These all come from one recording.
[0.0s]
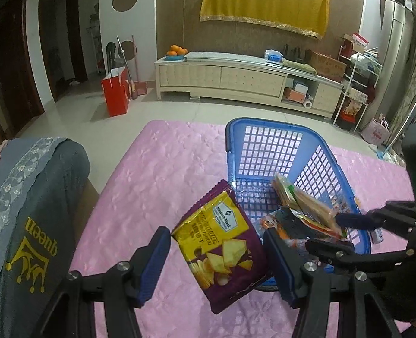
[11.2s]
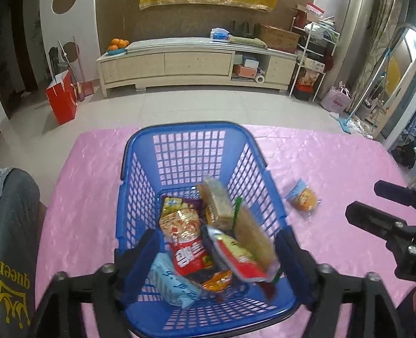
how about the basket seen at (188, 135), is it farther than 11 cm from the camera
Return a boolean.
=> True
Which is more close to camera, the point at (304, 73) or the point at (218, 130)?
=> point at (218, 130)
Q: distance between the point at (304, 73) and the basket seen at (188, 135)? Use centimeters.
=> 163
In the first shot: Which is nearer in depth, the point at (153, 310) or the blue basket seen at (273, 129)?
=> point at (153, 310)
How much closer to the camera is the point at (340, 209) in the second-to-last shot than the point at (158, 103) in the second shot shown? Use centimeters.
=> 110
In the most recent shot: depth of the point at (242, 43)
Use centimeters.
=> 122
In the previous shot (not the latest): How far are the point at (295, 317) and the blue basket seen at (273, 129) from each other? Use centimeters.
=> 31
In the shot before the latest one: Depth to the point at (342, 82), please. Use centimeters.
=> 125
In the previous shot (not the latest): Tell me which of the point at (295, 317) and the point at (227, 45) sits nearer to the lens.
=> point at (295, 317)
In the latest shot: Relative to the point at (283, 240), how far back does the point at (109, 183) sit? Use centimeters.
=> 24
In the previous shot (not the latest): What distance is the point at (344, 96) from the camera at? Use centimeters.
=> 126
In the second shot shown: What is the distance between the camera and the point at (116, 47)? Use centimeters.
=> 113
